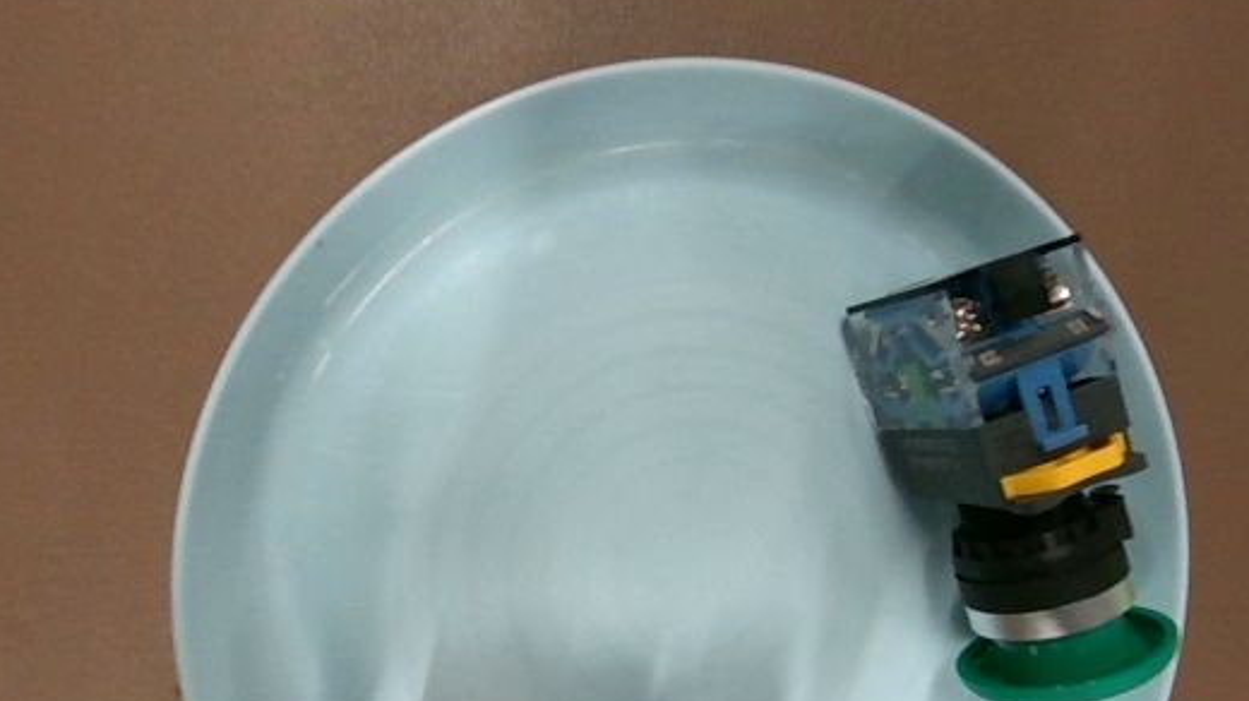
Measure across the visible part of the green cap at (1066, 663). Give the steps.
Actual span ~ 3.6 cm
Endpoints: (969, 683), (1176, 642)
Span in pixels = sqrt((1176 - 969)**2 + (683 - 642)**2) = 211 px
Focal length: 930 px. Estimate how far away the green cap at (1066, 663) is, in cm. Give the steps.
Depth = focal length * actual span / span in pixels = 930 * 3.6 / 211 = 15.9 cm
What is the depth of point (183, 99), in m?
0.17
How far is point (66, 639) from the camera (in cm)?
16.9
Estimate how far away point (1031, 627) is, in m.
0.16
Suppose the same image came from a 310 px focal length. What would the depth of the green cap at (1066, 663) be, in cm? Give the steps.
Depth = focal length * actual span / span in pixels = 310 * 3.6 / 211 = 5.3 cm
